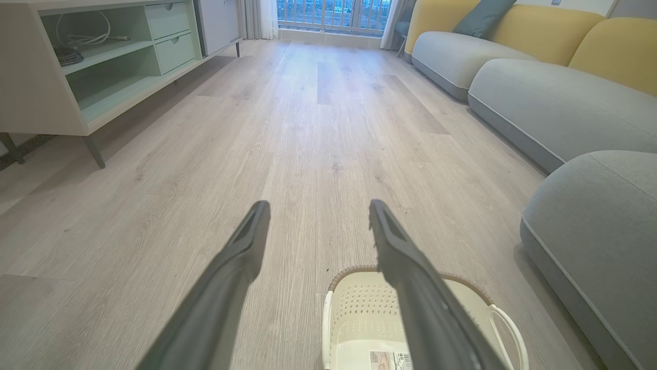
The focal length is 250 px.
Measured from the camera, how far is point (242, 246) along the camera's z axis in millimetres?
83

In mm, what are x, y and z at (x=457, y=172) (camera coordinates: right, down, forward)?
(572, -17, 1079)

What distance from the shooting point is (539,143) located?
1121mm

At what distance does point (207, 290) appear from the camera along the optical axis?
0.214 feet

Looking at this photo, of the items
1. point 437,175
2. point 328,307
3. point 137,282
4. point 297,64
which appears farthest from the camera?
point 297,64

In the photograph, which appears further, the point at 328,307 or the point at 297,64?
the point at 297,64

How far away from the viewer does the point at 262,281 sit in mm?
613

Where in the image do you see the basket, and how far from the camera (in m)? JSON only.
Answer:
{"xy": [359, 308], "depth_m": 0.530}

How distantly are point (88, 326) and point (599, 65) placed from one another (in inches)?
97.62

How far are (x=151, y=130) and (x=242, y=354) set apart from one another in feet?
3.639

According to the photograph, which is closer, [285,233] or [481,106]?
[285,233]

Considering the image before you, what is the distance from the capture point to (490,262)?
0.706m

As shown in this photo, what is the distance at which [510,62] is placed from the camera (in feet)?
4.624

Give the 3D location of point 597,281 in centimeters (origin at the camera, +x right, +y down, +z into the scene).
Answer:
(55.4, 21.4, 47.5)

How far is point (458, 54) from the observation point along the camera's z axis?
6.053ft

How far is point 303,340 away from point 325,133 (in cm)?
95.9

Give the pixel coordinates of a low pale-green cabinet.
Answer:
[103,67]

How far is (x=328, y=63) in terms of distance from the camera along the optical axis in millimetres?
2606

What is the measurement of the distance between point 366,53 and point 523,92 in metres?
2.406
